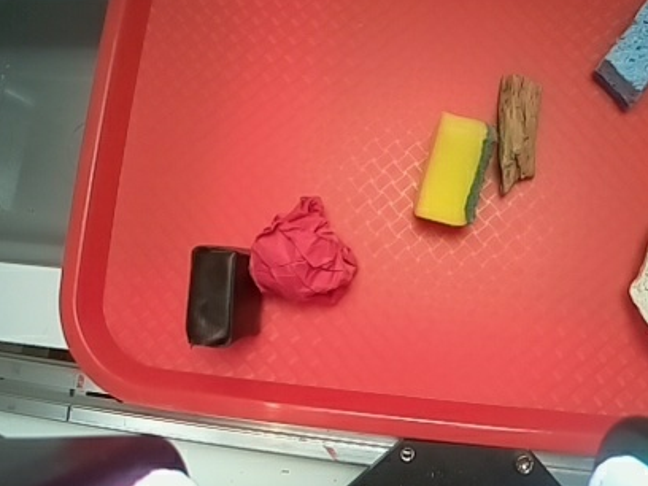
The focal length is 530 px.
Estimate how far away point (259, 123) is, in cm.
29.0
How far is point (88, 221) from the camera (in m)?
0.270
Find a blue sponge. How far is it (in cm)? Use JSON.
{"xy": [647, 40], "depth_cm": 27.0}
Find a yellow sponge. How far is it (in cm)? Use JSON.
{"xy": [455, 173], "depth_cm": 25.9}
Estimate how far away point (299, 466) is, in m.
0.270
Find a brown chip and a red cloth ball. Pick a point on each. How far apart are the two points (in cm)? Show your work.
Brown chip: pixel (518, 131), depth ≈ 27.0 cm
Red cloth ball: pixel (302, 253), depth ≈ 24.1 cm
Gap across the image ≈ 12.5 cm
Depth gap = 27.0 − 24.1 = 2.9 cm
Straight-line distance = √(gap across the image² + depth gap²) = √(12.5² + 2.9²) = 12.8 cm
